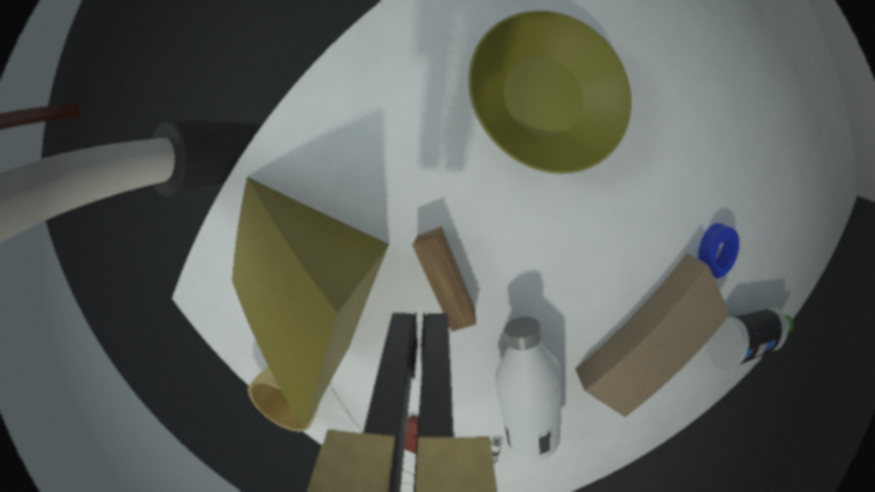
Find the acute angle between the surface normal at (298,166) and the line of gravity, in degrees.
0

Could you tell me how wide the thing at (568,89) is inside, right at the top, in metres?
0.12

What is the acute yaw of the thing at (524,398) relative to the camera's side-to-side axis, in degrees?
75

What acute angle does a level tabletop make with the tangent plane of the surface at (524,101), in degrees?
0

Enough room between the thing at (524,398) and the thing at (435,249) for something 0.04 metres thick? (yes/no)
no

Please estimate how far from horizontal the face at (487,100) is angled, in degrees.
50

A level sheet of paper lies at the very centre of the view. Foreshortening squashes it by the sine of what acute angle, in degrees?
71

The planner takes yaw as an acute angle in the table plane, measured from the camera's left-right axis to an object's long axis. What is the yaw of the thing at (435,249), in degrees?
68

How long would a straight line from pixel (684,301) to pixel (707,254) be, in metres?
0.06

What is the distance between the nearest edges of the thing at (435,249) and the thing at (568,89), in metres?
0.07

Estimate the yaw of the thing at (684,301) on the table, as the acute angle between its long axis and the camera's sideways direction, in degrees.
52

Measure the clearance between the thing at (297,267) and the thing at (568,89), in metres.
0.12

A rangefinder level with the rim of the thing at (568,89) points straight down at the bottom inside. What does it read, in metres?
0.03

